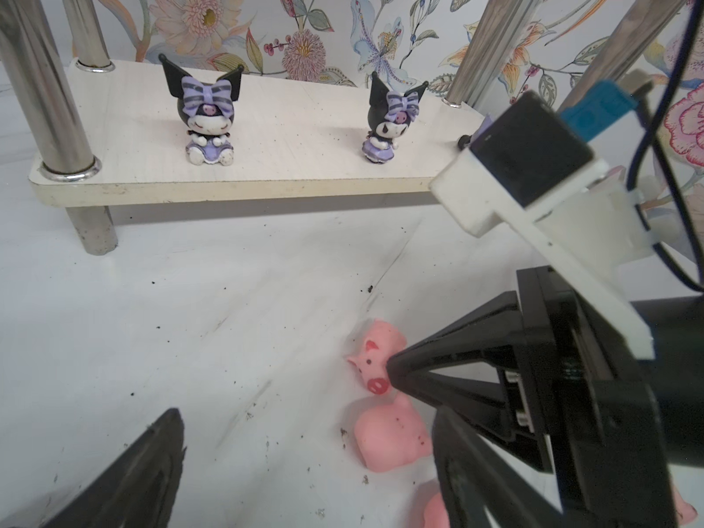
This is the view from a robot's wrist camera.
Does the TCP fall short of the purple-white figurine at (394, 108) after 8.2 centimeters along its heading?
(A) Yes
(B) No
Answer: A
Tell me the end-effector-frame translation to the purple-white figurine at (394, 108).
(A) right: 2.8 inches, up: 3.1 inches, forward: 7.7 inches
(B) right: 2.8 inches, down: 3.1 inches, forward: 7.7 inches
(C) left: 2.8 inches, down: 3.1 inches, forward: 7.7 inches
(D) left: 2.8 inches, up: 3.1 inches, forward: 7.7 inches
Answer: A
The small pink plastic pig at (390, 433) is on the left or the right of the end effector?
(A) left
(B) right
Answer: B
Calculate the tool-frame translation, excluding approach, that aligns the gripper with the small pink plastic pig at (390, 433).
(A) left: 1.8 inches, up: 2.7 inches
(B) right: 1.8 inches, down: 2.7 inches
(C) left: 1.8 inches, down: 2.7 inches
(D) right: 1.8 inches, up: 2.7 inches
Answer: B
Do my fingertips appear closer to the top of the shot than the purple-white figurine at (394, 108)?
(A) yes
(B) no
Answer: B
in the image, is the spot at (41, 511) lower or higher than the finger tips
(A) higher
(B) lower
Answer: B
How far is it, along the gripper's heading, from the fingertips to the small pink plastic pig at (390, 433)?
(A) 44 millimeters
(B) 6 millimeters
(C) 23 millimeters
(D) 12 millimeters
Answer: A
